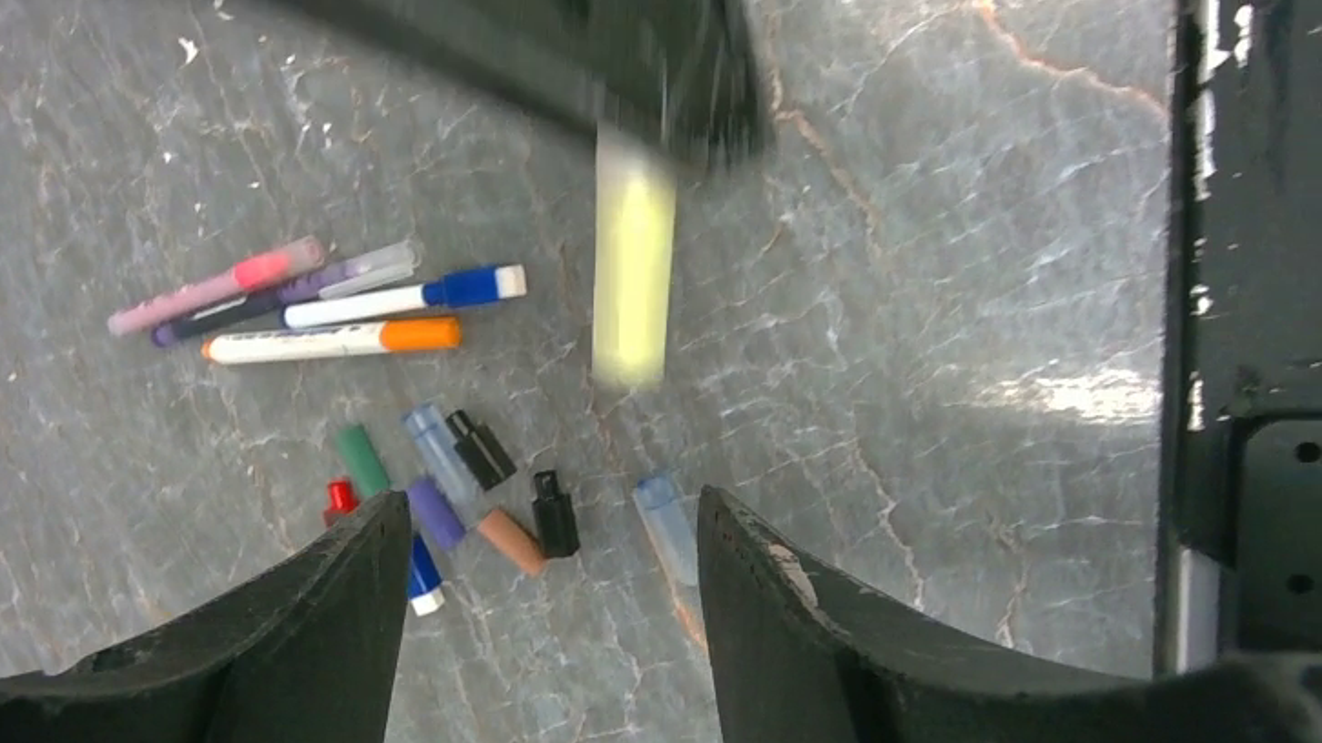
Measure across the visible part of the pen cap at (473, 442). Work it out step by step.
True size ~ 3.2 cm
Edge pixels: (453, 414), (501, 480)
Size in pixels = sqrt((501 - 453)**2 + (480 - 414)**2) = 82 px
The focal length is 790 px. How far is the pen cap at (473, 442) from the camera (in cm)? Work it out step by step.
Depth = focal length * true size / size in pixels = 790 * 3.2 / 82 = 30.8 cm
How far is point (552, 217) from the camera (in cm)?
29.3
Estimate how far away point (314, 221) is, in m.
0.327
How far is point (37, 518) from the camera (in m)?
0.415
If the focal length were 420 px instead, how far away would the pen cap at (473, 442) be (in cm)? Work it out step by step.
Depth = focal length * true size / size in pixels = 420 * 3.2 / 82 = 16.4 cm
